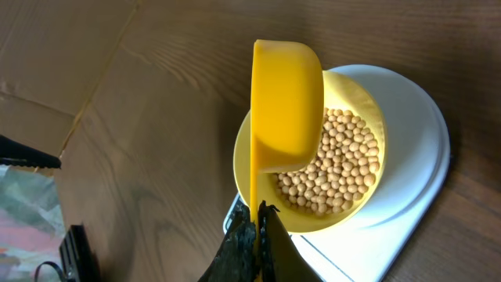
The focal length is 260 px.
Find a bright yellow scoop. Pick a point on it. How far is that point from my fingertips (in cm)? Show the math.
Where the fingertips would meet: at (247, 233), depth ≈ 9.5 cm
Bright yellow scoop: at (287, 81), depth ≈ 9.8 cm
Forward = object depth - fingertip depth = 9.8 - 9.5 = 0.3 cm
Right of the fingertips ≈ 1.6 cm
Down from the fingertips ≈ -5.8 cm
Distance = sqrt(forward^2 + right^2 + down^2) = sqrt(0.3^2 + 1.6^2 + (-5.8)^2) = 6.0 cm
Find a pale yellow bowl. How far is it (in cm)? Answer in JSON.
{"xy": [345, 95], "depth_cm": 19.0}
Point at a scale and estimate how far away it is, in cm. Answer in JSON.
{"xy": [350, 251], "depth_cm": 19.5}
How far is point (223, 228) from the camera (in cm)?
31.0
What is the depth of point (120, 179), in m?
0.510
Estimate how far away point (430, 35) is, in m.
0.228
